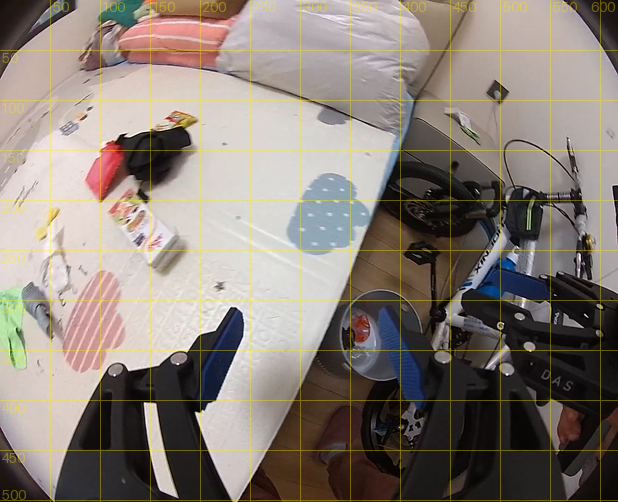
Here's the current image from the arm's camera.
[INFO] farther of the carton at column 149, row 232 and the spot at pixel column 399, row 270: the spot at pixel column 399, row 270
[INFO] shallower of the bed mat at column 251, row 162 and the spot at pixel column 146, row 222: the spot at pixel column 146, row 222
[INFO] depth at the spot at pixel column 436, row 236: 41 inches
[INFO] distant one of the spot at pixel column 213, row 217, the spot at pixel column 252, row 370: the spot at pixel column 213, row 217
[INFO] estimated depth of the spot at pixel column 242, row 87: 19 inches
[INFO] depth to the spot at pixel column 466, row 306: 5 inches
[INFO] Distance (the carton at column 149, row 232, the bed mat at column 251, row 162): 8 inches
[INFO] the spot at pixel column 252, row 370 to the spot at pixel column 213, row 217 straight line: 8 inches
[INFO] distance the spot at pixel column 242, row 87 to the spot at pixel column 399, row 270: 34 inches
